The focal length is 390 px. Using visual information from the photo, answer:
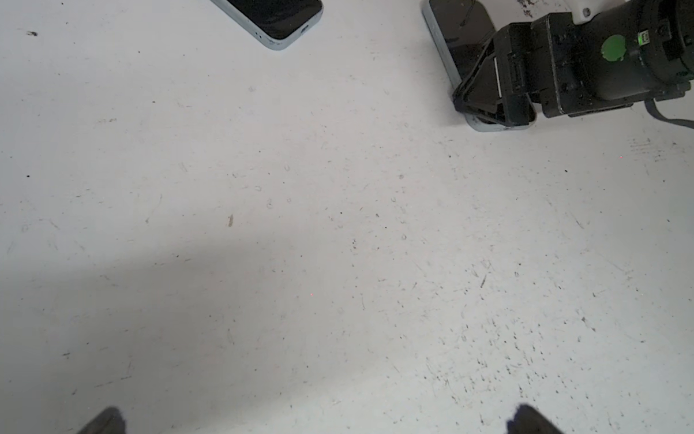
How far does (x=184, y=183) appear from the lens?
252 millimetres

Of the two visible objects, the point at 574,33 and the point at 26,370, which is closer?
the point at 26,370

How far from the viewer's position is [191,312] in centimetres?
22.4

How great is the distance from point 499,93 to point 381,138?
99 mm

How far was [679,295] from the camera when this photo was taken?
362 millimetres

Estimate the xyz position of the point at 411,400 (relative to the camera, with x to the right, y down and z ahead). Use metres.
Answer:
(0.038, 0.105, 0.248)

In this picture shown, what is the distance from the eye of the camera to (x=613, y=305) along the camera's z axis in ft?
1.092

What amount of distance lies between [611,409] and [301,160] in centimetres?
27.5

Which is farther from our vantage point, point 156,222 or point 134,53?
point 134,53

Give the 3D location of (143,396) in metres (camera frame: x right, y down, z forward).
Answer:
(-0.109, 0.089, 0.202)

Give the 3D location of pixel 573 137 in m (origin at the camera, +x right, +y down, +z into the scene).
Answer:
(0.221, -0.075, 0.402)

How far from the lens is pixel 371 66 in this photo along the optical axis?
1.150 ft

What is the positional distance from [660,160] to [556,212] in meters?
0.173

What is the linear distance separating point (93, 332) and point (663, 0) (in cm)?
37.2

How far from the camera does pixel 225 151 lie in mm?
271

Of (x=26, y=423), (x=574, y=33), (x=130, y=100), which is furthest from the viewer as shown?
(x=574, y=33)

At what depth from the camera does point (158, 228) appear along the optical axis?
0.774ft

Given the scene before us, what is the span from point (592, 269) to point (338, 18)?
30.1cm

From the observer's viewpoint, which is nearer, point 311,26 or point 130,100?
point 130,100

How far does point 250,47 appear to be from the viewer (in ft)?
1.032

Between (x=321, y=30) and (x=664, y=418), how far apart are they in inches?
15.34

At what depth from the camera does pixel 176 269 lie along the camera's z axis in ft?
0.756

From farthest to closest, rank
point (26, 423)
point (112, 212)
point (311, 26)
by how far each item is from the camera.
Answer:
1. point (311, 26)
2. point (112, 212)
3. point (26, 423)
